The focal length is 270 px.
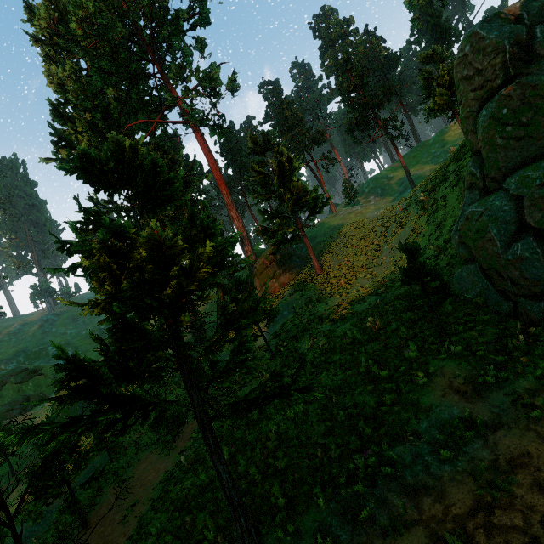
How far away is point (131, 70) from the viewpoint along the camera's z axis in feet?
119

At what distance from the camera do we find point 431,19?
198ft

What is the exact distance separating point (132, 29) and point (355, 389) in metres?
51.8

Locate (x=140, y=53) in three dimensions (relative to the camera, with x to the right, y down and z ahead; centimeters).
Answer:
(-1815, -3013, 3759)

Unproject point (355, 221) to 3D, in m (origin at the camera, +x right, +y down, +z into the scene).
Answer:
(11.45, -6.91, 37.19)

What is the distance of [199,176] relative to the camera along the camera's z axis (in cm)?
6044

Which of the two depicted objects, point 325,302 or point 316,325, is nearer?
point 316,325

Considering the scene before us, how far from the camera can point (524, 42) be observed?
9656mm

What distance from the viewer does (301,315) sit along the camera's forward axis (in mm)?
21766

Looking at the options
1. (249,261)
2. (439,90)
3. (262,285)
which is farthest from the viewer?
(262,285)

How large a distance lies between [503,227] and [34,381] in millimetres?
68097

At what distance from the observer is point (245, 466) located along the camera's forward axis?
9805 mm

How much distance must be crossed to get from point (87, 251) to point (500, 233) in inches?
518

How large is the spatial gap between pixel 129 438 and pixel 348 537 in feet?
69.9

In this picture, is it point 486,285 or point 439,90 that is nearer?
point 486,285

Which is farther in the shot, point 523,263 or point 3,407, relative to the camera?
point 3,407

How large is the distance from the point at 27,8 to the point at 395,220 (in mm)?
59337

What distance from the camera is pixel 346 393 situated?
32.5ft

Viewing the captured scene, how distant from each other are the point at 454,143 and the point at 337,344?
57416 millimetres

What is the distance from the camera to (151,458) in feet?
59.2

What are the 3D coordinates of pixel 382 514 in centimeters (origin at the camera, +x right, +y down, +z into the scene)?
(246, 538, 604)

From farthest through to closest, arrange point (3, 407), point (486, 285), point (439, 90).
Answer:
1. point (3, 407)
2. point (439, 90)
3. point (486, 285)

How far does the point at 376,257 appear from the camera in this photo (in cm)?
2502
